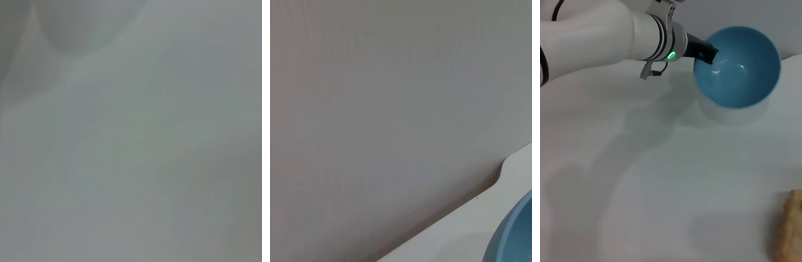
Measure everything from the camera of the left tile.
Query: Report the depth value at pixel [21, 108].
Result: 18.1 inches
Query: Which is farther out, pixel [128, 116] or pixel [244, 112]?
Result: pixel [128, 116]
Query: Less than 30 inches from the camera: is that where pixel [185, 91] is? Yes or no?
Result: yes
